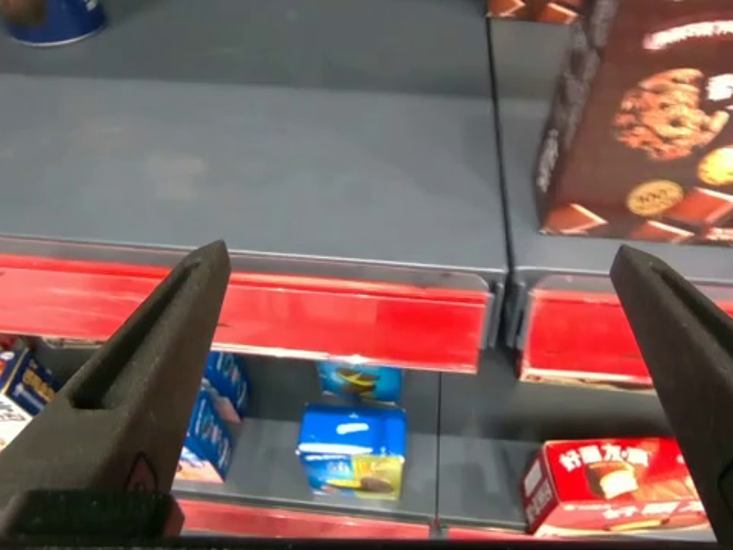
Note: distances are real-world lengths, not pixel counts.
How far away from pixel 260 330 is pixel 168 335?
0.141m

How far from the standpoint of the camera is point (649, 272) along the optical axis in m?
0.106

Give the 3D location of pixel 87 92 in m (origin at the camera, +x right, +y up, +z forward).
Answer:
(-0.170, 0.112, 0.311)

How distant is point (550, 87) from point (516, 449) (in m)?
0.408

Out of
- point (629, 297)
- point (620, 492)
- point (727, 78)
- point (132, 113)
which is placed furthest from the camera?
point (620, 492)

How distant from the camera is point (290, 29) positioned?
353mm

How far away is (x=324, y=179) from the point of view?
0.839ft

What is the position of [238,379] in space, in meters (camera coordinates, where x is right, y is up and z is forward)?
(-0.142, -0.117, 0.564)

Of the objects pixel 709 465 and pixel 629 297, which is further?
pixel 629 297

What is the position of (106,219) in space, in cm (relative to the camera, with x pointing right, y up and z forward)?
(-12.4, 2.7, 24.3)

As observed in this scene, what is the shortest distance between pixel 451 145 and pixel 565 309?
4.38 inches

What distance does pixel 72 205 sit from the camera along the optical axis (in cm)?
24.9

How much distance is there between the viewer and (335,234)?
0.232 meters

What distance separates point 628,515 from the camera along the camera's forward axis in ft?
1.448

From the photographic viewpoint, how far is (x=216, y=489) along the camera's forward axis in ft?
1.736

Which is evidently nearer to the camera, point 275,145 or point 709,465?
point 709,465

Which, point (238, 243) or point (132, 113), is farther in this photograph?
point (132, 113)

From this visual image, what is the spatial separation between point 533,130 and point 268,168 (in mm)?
148

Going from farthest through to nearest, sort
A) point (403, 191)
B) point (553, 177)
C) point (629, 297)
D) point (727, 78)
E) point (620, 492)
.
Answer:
point (620, 492)
point (403, 191)
point (553, 177)
point (727, 78)
point (629, 297)

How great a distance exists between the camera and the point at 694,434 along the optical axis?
0.088 metres

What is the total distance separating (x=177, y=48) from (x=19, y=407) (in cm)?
35.4

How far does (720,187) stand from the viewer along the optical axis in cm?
19.0

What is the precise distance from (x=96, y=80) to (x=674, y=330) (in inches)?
13.69
